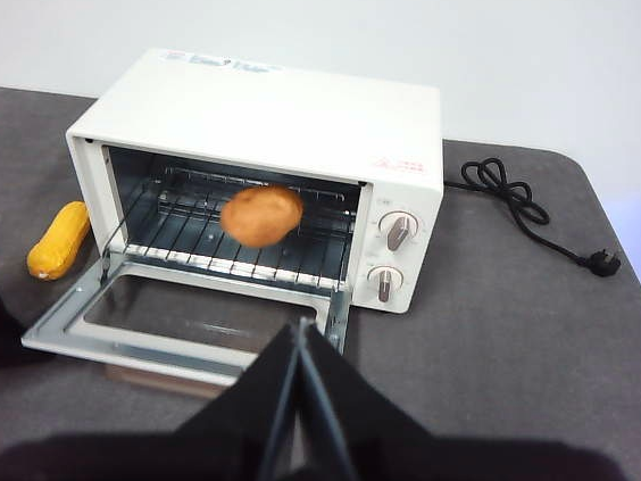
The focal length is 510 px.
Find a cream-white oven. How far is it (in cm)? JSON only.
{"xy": [261, 101], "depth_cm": 54.9}
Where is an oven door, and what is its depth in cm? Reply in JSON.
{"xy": [175, 318], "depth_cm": 57.8}
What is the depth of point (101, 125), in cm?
49.0
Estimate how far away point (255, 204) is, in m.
0.523
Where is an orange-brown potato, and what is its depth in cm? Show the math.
Position in the image: (261, 216)
Edge pixels: (219, 216), (302, 216)
Span in pixels = 302 - 219 = 83 px
Physical span ~ 8.6 cm
Depth = focal length * physical span / span in pixels = 510 * 8.6 / 83 = 52.8 cm
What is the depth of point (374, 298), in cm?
56.5
